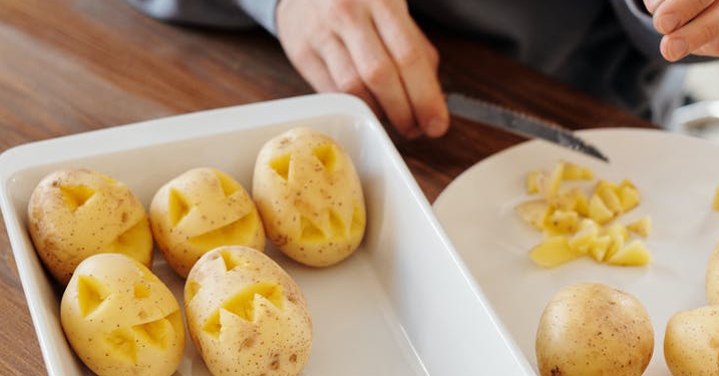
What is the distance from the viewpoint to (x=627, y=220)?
2.89 feet

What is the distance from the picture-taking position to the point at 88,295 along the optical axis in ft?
2.19

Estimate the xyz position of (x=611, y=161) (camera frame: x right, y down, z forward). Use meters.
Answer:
(0.22, -0.02, 0.94)

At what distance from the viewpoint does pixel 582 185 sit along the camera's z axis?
3.01ft

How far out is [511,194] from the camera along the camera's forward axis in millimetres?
891

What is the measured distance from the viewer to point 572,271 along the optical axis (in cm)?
82

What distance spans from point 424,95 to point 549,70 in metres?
0.37

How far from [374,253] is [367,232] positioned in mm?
18

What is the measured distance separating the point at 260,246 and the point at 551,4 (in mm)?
591

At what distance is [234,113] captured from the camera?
0.82 metres

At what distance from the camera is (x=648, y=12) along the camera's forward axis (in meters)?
0.96

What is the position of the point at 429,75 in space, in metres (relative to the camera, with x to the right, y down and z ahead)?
(0.06, -0.10, 0.94)

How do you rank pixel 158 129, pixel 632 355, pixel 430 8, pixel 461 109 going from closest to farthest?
pixel 632 355, pixel 158 129, pixel 461 109, pixel 430 8

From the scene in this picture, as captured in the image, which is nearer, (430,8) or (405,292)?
(405,292)

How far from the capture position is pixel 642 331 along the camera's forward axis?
0.68 meters

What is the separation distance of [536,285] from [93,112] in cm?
43

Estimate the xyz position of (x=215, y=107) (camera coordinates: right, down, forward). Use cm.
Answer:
(-13, -7, 97)

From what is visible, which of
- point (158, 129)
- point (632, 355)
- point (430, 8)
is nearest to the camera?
point (632, 355)

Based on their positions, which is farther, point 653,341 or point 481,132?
point 481,132

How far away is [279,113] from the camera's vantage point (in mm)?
823

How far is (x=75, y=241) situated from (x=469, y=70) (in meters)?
0.47

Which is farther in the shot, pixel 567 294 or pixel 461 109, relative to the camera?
pixel 461 109

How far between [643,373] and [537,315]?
3.8 inches
